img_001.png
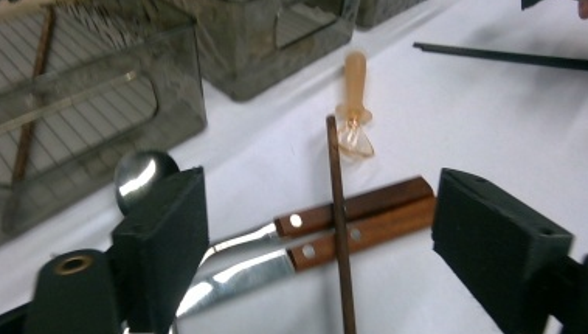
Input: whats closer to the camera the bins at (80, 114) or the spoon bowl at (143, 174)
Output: the spoon bowl
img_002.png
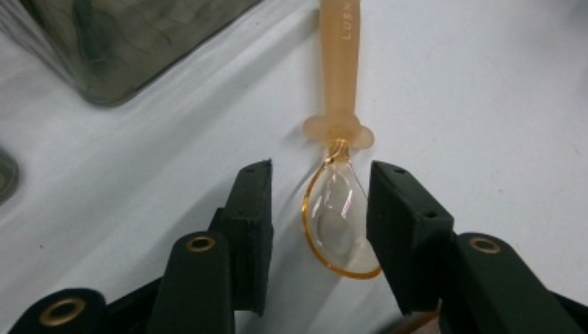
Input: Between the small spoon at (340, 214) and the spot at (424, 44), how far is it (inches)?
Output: 4.2 inches
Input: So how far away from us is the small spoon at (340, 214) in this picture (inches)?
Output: 4.1 inches
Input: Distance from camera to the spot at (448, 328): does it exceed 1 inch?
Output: yes
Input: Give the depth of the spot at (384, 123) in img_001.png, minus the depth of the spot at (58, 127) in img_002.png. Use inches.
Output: 5.5 inches
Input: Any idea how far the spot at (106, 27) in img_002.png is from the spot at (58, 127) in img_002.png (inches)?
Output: 1.7 inches
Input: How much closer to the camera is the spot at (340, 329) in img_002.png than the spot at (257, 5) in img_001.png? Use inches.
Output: 4.2 inches
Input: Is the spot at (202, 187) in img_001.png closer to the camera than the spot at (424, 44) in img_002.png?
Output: yes
